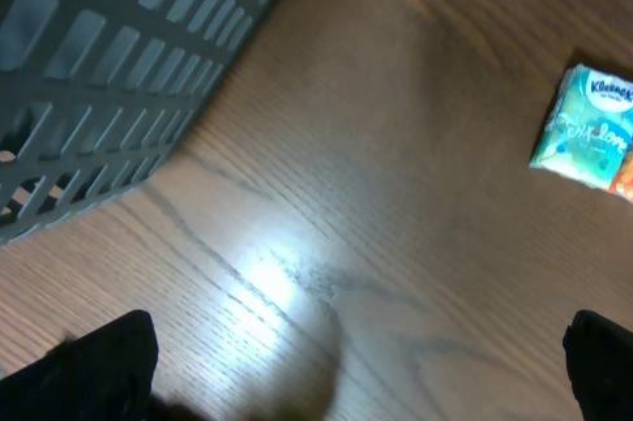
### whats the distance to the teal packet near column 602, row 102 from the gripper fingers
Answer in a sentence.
The gap from the gripper tips to the teal packet near column 602, row 102 is around 26.4 centimetres.

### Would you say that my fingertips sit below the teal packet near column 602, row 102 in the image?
Yes.

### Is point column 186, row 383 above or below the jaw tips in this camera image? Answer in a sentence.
In the camera image, point column 186, row 383 is below the jaw tips.

